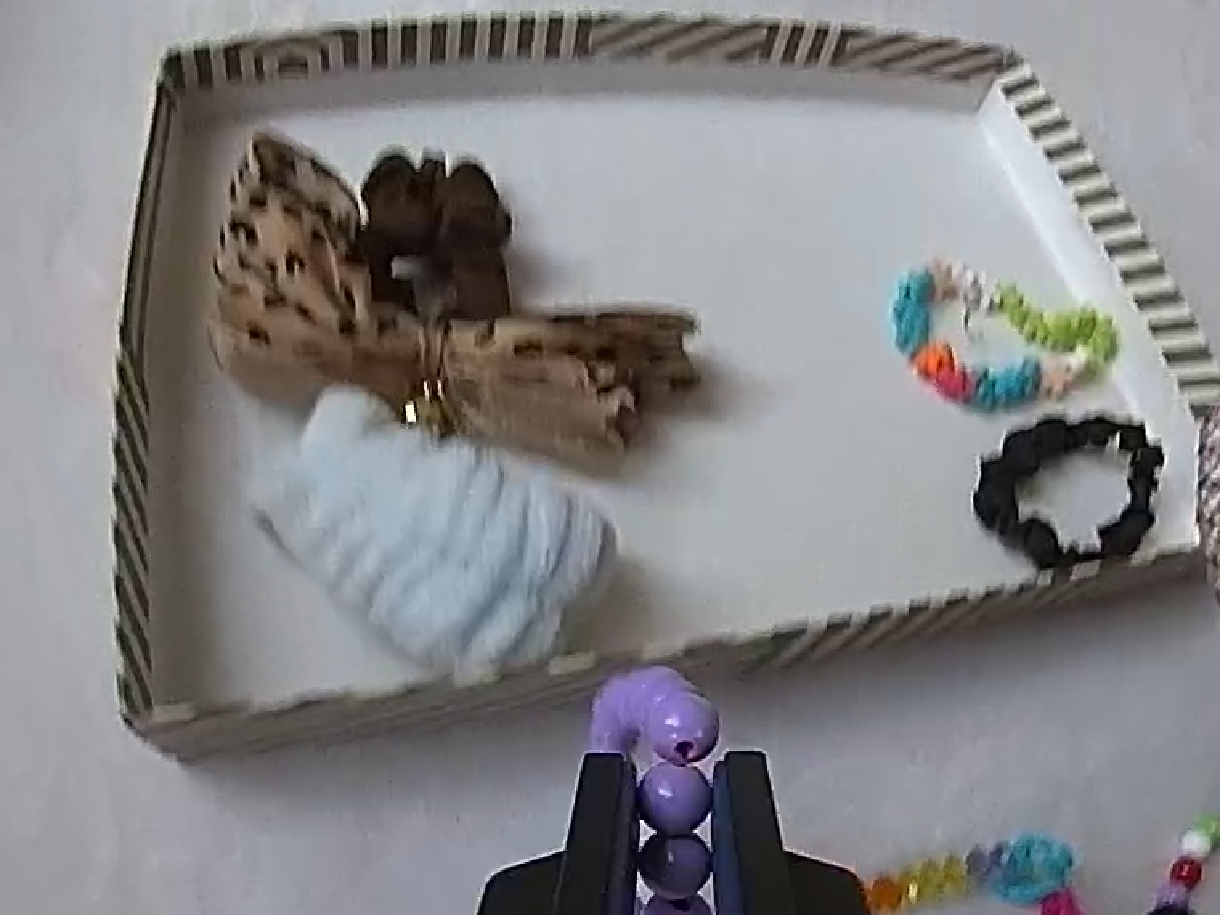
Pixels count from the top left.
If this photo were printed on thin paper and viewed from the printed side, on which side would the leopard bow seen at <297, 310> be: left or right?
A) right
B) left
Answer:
B)
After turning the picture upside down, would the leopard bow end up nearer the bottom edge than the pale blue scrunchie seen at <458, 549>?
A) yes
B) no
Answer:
A)
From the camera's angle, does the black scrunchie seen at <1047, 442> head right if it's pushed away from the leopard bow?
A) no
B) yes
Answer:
B)
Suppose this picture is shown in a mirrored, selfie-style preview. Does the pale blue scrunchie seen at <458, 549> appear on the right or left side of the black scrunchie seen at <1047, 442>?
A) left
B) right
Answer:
B)
